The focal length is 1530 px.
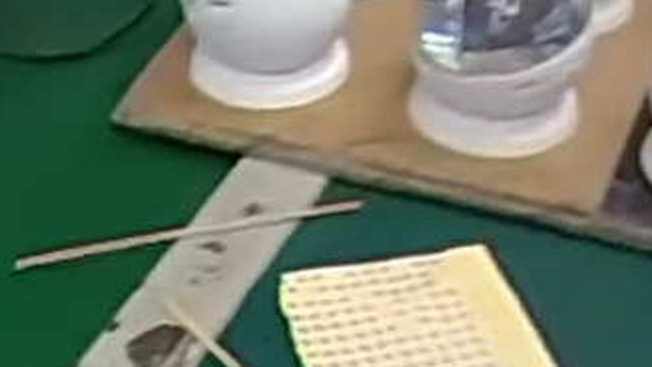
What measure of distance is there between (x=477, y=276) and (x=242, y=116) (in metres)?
0.14

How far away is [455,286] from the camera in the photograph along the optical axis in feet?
2.04

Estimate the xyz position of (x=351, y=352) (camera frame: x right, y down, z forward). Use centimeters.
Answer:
(1.0, 6.5, 59.1)

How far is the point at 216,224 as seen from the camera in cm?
64.9

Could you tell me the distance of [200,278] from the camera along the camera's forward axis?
0.62 meters

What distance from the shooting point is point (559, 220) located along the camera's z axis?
0.65 meters

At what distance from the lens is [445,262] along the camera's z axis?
634 millimetres

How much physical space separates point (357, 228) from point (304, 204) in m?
0.03

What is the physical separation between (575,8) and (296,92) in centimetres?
13.6

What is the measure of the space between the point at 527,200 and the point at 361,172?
73mm

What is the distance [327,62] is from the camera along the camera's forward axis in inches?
27.97

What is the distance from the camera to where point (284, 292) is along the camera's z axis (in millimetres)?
611

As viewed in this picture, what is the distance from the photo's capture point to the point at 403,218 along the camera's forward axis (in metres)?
0.66

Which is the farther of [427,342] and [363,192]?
[363,192]

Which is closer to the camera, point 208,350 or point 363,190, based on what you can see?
point 208,350

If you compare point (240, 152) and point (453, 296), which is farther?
point (240, 152)

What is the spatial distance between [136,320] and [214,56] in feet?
0.51

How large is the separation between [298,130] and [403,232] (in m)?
0.08

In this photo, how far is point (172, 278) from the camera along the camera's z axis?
2.030ft

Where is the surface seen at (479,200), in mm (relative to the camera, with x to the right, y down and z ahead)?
(65, 7, 665)

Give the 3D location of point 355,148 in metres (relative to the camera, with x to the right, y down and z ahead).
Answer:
(0.013, -0.016, 0.689)
